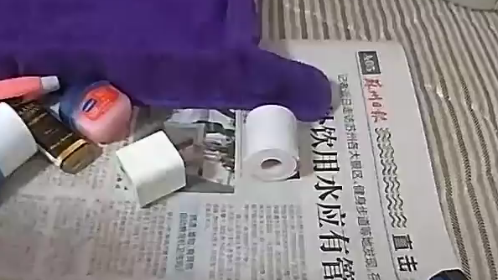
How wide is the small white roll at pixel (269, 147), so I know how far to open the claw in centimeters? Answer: The small white roll at pixel (269, 147): about 3 cm.
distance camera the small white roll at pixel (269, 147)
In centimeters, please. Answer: Depth: 26 cm.
